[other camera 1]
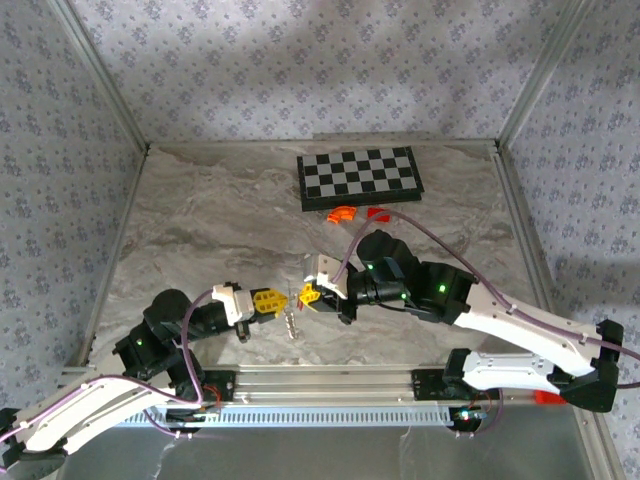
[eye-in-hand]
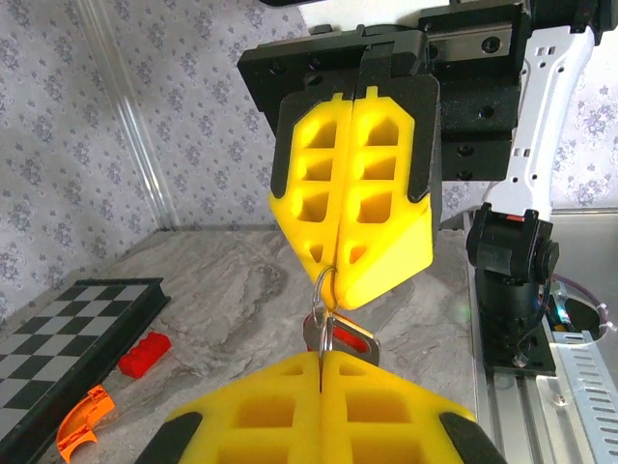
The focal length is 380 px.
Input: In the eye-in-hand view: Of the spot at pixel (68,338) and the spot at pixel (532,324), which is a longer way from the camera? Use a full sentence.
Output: Of the pair the spot at pixel (68,338) and the spot at pixel (532,324), the one farther out is the spot at pixel (68,338).
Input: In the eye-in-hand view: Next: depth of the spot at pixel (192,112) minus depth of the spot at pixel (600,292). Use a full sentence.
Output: The depth of the spot at pixel (192,112) minus the depth of the spot at pixel (600,292) comes out to 0.354m.
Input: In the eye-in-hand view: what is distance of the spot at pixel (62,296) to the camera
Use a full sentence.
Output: The spot at pixel (62,296) appears at a camera distance of 0.637m.
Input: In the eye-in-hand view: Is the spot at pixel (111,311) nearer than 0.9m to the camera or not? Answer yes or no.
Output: Yes.
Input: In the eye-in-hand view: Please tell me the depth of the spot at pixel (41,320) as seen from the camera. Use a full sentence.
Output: The camera is separated from the spot at pixel (41,320) by 0.578m.
